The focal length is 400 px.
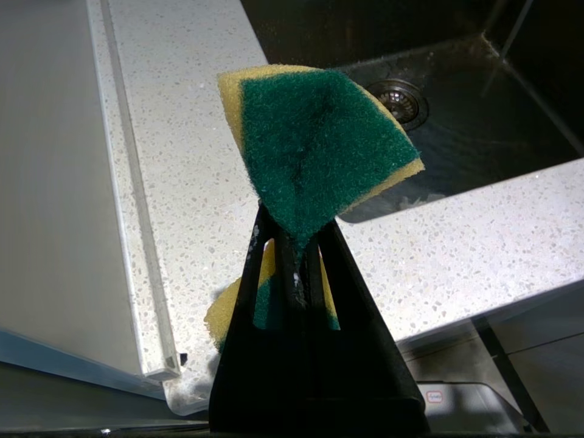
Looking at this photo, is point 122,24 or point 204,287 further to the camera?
point 122,24

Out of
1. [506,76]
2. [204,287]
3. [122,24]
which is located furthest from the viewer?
[506,76]

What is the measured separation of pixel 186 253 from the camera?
29.4 cm

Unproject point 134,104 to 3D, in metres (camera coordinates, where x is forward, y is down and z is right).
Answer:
(0.354, -0.106, -0.146)

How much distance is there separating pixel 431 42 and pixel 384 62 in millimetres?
98

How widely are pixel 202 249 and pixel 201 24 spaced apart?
9.90 inches

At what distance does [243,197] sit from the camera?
0.316 meters

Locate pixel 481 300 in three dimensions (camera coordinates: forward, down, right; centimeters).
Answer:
(30.1, 6.0, 13.8)

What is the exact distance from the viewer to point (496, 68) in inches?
30.29

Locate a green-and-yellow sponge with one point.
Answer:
[315,142]

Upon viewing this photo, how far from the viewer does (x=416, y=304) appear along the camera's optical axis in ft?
0.967

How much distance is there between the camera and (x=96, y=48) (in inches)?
12.86

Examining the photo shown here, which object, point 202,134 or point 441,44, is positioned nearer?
point 202,134

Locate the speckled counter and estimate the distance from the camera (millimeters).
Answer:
(190, 151), 333 millimeters

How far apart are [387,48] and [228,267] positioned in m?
0.622

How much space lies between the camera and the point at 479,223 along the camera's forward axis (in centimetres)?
33.1

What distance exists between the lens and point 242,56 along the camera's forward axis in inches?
15.18

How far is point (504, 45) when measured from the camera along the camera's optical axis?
0.773 m

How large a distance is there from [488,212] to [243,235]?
0.659ft
